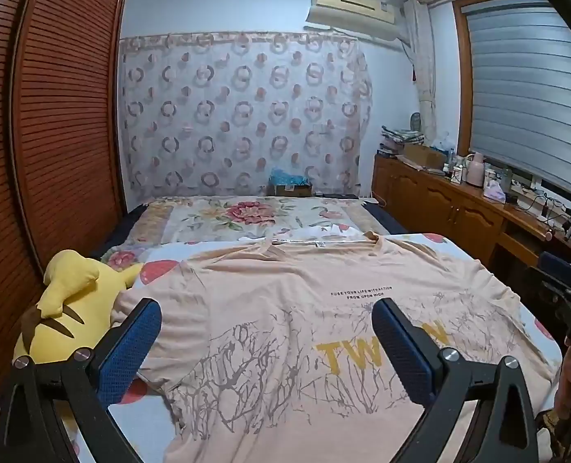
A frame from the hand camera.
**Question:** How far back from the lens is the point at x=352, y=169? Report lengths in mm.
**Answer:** 2266 millimeters

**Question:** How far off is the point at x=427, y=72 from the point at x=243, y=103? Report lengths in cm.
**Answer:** 168.7 centimeters

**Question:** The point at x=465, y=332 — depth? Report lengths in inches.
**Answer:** 10.6 inches

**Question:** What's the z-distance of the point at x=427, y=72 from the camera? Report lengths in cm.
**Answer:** 165.8 centimeters

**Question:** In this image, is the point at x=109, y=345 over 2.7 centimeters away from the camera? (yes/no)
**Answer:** yes

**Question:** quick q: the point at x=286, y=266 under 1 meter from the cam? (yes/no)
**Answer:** yes

